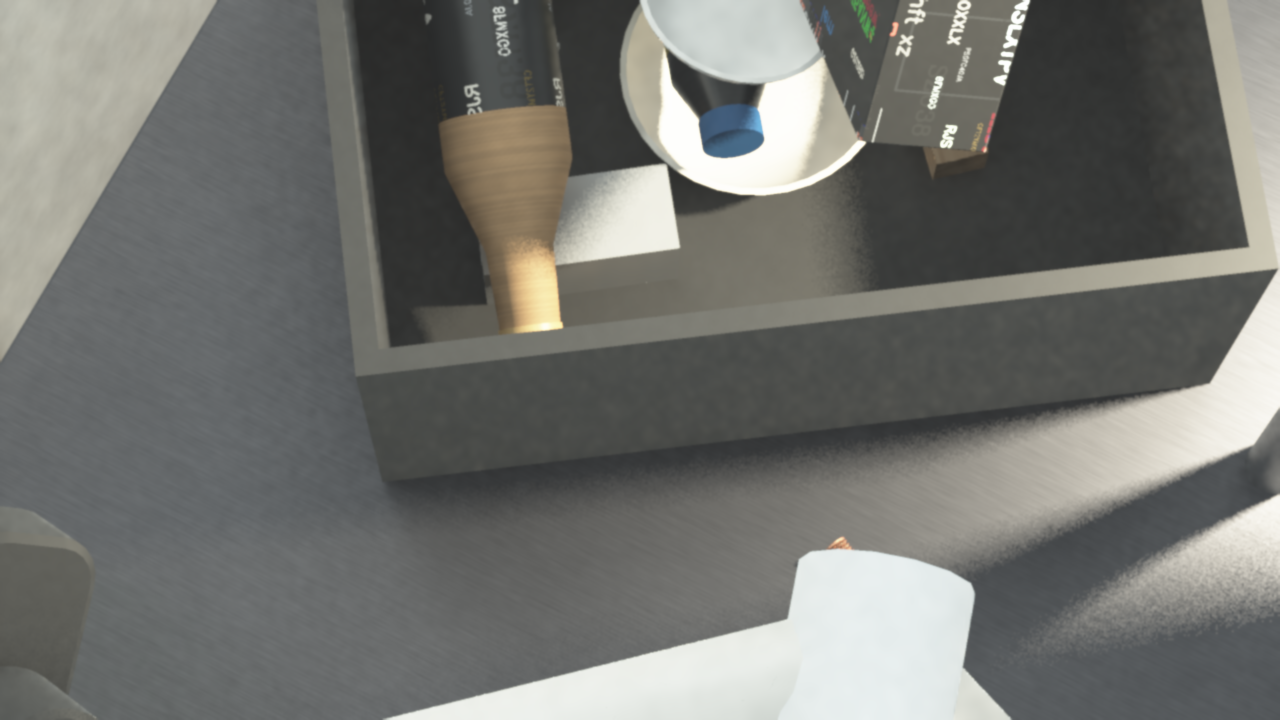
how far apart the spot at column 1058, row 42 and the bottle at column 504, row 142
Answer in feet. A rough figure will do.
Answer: 1 foot.
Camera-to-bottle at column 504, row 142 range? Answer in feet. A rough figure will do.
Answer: 5 feet.
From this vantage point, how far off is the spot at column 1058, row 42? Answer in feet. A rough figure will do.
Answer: 5 feet.
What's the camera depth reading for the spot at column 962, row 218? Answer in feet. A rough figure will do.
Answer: 5 feet.
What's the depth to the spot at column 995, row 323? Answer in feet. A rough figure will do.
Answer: 5 feet.
